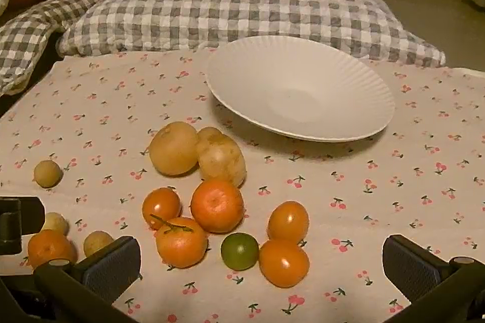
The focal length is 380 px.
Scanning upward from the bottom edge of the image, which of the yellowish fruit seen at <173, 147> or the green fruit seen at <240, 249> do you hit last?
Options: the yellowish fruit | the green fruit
the yellowish fruit
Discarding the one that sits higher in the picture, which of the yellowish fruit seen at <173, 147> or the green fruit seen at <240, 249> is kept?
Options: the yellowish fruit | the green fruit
the green fruit
